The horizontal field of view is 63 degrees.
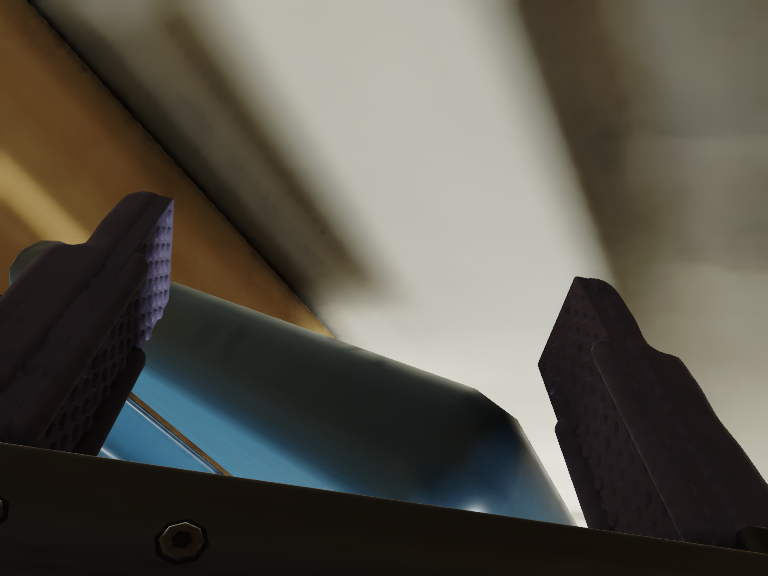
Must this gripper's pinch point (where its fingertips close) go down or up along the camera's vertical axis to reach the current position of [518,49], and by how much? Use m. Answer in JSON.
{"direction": "up", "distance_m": 0.149}

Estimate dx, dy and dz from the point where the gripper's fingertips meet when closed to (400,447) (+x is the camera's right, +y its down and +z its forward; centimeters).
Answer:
(0.7, 3.5, -1.7)

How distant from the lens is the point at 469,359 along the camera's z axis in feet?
2.385

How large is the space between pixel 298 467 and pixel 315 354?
0.030m

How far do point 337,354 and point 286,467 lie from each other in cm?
3.8

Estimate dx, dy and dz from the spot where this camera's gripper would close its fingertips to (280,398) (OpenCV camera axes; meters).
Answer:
(-0.024, 0.029, 0.012)

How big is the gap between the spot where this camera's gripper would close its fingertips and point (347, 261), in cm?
48.7

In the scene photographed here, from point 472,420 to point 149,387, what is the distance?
0.173 metres

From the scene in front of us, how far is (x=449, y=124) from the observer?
1.497 feet

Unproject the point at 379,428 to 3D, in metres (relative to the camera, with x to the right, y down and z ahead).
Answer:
(-0.001, 0.032, 0.142)

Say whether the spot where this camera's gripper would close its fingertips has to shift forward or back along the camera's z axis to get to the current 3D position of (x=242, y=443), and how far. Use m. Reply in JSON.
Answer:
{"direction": "forward", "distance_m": 0.050}

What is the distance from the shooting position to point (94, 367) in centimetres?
10.5

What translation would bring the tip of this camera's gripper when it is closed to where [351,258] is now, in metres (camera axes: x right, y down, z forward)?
(-0.029, -0.030, 0.479)

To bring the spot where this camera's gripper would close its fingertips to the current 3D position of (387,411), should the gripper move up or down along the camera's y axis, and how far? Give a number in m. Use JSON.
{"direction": "down", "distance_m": 0.028}

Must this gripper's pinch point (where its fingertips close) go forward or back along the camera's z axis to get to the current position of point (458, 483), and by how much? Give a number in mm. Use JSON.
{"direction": "back", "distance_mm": 24}

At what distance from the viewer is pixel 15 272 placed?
1.062ft

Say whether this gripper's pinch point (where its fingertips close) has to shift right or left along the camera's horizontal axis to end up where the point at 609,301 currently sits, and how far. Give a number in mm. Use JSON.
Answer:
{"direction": "right", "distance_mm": 54}

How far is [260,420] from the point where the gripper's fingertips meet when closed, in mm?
50

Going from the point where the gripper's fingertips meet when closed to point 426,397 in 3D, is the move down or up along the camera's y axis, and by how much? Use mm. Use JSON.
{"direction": "down", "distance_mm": 25}

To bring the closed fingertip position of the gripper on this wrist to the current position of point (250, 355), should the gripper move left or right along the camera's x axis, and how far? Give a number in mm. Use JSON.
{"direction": "left", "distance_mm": 35}
